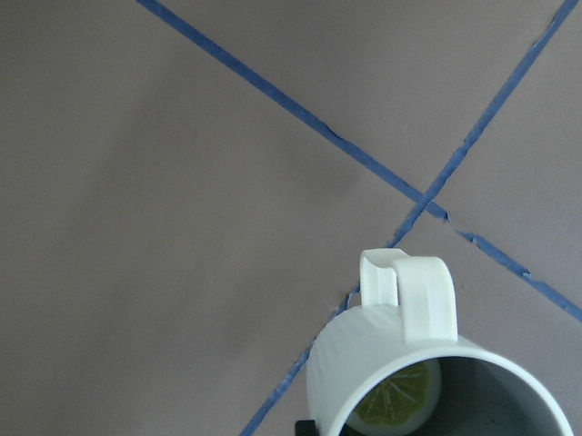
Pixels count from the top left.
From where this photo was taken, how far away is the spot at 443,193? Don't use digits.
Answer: Thirty-eight centimetres
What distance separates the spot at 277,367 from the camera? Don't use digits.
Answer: Thirty-nine centimetres
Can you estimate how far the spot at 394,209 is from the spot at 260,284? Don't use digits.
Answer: Fourteen centimetres
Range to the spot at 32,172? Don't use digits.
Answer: Thirty-six centimetres
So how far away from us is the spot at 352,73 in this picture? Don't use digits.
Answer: Thirty-six centimetres
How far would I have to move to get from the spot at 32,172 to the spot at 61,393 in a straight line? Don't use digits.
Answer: Twenty centimetres
